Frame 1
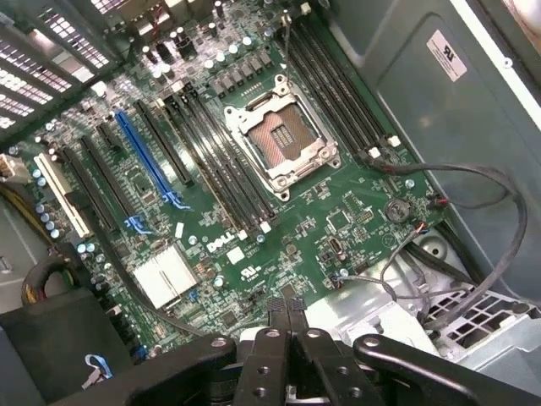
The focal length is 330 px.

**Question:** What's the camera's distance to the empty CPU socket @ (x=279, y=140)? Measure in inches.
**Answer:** 12.1 inches

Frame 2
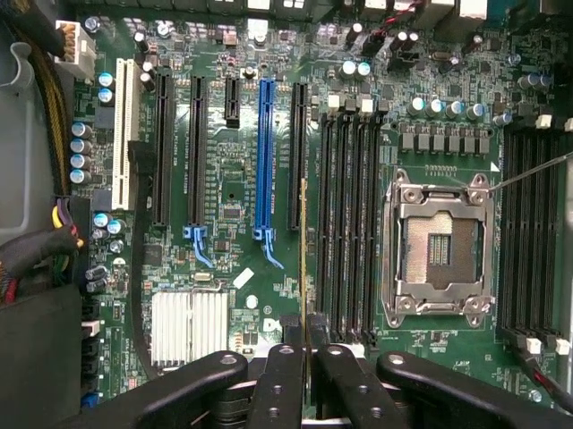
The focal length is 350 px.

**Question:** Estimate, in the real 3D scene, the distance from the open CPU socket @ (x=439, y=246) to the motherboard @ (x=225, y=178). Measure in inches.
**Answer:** 5.7 inches

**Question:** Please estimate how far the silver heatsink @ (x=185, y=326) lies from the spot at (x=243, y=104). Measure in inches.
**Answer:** 5.5 inches

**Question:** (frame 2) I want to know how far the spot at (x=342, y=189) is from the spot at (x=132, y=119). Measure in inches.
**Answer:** 5.2 inches

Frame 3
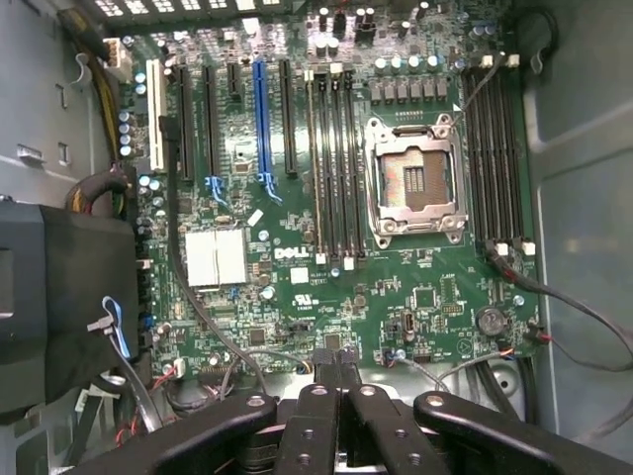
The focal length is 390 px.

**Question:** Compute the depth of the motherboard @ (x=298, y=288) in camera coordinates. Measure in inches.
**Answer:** 12.0 inches

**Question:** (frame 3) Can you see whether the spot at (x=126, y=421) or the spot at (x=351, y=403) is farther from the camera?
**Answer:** the spot at (x=126, y=421)

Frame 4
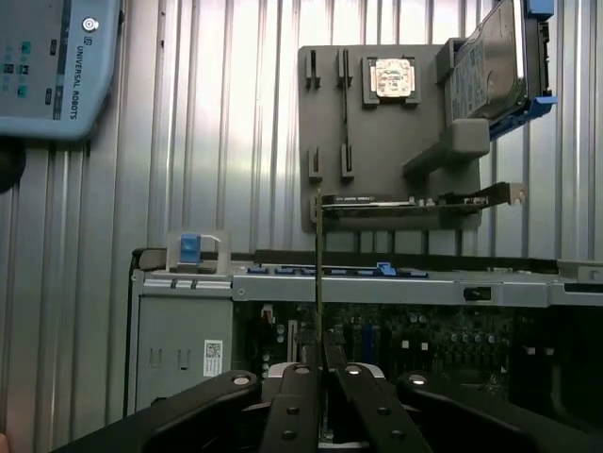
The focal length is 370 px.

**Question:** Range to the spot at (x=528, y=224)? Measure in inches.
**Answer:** 17.0 inches

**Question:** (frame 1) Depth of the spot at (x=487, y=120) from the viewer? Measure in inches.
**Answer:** 7.9 inches

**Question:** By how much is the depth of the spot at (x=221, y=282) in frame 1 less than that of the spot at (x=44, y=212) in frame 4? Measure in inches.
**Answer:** 4.9 inches

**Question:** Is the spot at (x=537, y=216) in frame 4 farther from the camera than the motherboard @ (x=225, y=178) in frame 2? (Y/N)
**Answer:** Y

